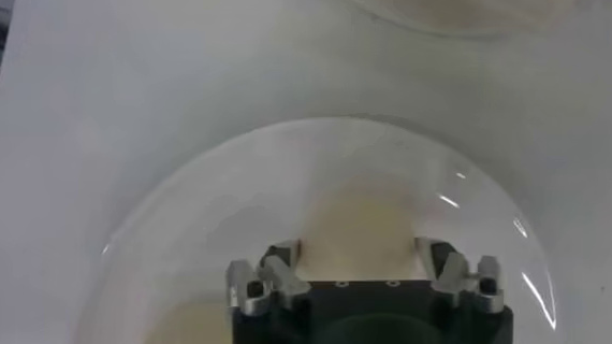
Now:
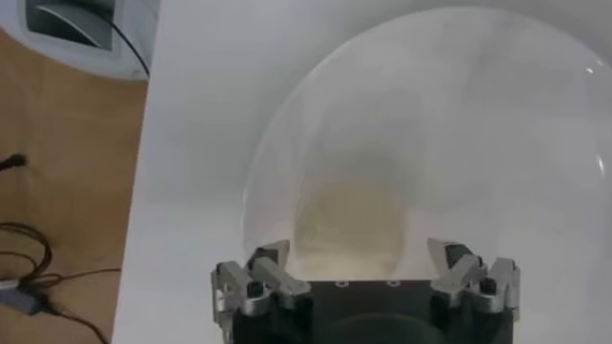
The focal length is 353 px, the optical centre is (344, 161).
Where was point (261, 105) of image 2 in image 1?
[110, 210]
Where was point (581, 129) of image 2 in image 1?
[466, 238]
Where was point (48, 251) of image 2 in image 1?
out of view
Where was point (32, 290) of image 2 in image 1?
out of view
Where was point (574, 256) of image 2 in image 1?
out of view
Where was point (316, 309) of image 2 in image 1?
on the gripper
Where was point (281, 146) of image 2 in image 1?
[129, 258]
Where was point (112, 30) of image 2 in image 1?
hidden
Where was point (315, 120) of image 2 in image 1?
[168, 230]
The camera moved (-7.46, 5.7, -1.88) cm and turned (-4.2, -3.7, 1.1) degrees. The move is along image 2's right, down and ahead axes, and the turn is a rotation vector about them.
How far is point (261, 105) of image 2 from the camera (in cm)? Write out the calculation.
Match in image 1: (110, 210)
Lens distortion: small
Without the rotation = (110, 210) rotated by (4.2, 3.7, -1.1) degrees = (144, 187)
Shift in x = 144 - 261 = -117 px
Pixels from centre = 144 - 344 = -200 px
Depth = (focal length * move right - pixels from centre * move ahead) / shift = (353 * (-7.46) - (-200) * (-1.88)) / (-117) = (-2633.38 - 376) / (-117) = -3009.38 / (-117) = 25.7 cm
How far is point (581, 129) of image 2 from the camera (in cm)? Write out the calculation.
Match in image 1: (466, 238)
Lens distortion: small
Without the rotation = (466, 238) rotated by (4.2, 3.7, -1.1) degrees = (492, 210)
Shift in x = 492 - 581 = -89 px
Pixels from centre = 492 - 344 = 148 px
Depth = (focal length * move right - pixels from centre * move ahead) / shift = (353 * (-7.46) - 148 * (-1.88)) / (-89) = (-2633.38 - (-278.24)) / (-89) = -2355.14 / (-89) = 26.5 cm
